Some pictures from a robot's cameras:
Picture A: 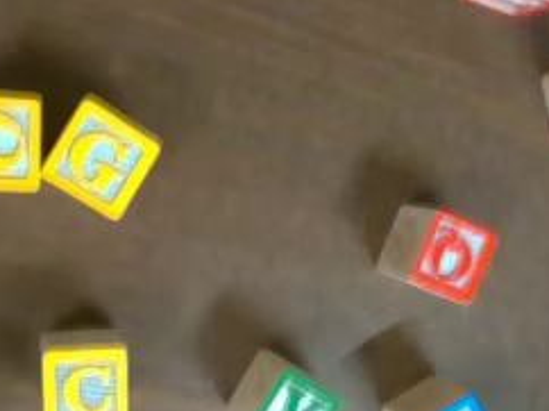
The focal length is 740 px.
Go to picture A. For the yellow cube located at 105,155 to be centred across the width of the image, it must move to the right.
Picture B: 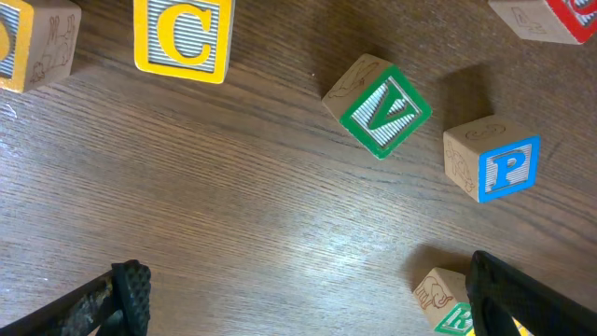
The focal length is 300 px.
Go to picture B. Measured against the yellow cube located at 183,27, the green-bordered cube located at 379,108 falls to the right in the image.
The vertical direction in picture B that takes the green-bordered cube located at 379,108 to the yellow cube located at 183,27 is up.
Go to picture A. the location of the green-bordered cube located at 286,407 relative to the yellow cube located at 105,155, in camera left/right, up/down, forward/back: 6 cm right, 9 cm down and 4 cm forward
